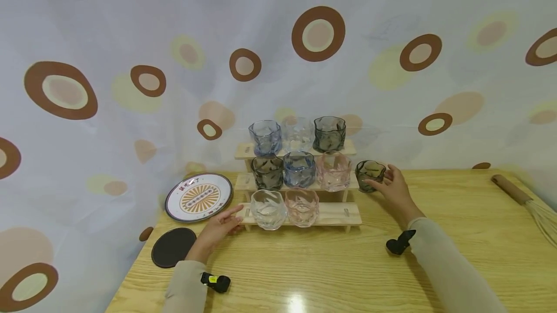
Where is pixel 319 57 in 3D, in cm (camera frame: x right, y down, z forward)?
(9.6, -23.0, 44.8)

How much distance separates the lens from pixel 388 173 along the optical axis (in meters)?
0.601

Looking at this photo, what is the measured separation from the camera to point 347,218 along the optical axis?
500 millimetres

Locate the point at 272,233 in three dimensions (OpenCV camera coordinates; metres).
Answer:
(-0.003, 0.212, 0.538)

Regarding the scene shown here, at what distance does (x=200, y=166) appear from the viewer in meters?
0.724

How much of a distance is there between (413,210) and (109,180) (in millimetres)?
661

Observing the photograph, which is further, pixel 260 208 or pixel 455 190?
pixel 455 190

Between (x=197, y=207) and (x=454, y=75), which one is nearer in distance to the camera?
(x=454, y=75)

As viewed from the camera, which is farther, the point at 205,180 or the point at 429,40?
the point at 205,180

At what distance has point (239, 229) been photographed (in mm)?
544

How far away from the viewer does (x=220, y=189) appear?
0.666 metres

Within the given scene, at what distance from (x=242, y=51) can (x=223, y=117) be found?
18.8 cm

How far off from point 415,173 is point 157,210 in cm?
75.5

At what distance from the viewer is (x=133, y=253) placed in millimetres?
534

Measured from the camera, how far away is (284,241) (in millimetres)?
514

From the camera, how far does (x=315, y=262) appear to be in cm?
46.8

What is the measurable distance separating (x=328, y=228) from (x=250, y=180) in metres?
0.235

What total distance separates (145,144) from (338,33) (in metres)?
0.510

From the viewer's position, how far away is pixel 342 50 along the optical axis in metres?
0.437

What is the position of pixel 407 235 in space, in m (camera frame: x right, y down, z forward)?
(0.268, 0.172, 0.430)

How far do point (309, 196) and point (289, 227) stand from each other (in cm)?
11.3
